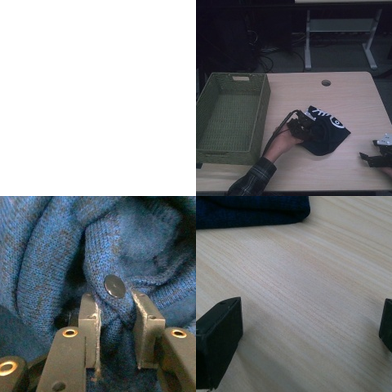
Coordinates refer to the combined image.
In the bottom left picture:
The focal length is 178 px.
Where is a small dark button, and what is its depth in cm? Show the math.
Pixel: (114, 287)
Edge pixels: (110, 274), (118, 298)
Apparent size = sqrt((118 - 110)**2 + (298 - 274)**2) = 25 px
Real size ~ 1.3 cm
Distance = focal length * real size / apparent size = 178 * 1.3 / 25 = 9.3 cm
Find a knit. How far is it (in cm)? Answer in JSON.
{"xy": [26, 257], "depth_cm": 8.4}
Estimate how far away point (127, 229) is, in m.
0.096
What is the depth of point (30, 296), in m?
0.086
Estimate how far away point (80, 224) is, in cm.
8.8
